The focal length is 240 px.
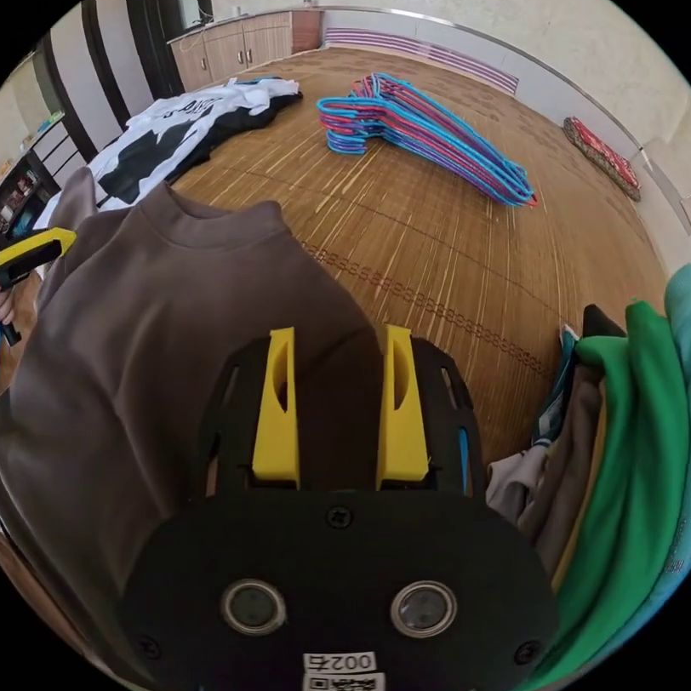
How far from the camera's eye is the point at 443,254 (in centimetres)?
26.9

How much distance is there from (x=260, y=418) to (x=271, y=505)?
0.101 feet

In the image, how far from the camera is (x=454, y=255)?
0.27 m

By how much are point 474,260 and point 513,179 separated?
16.8 centimetres

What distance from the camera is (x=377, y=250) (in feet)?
0.85

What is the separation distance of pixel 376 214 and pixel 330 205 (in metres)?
0.06

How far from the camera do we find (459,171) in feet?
0.99

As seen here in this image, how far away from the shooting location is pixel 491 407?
8.69 inches

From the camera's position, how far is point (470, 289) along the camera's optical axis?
258 mm

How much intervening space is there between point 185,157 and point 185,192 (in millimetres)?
109

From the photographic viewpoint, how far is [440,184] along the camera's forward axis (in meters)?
0.32

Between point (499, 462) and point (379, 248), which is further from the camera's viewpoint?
point (379, 248)

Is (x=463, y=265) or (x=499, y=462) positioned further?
(x=463, y=265)

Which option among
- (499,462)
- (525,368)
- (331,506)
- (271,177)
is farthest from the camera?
(271,177)

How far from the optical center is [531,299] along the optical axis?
0.27 meters

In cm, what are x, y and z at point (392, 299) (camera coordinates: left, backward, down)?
(-4.9, -24.2, -4.7)

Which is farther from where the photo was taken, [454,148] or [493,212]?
[493,212]

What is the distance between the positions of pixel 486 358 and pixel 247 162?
444 mm

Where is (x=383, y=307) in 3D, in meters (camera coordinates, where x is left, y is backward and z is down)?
(-0.039, -0.238, -0.039)

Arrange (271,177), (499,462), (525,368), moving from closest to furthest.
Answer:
(499,462)
(525,368)
(271,177)

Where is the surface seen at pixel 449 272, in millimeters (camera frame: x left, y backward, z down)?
(-126, -262, -86)

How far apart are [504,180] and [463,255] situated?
142 mm

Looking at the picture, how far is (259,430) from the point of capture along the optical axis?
0.228ft
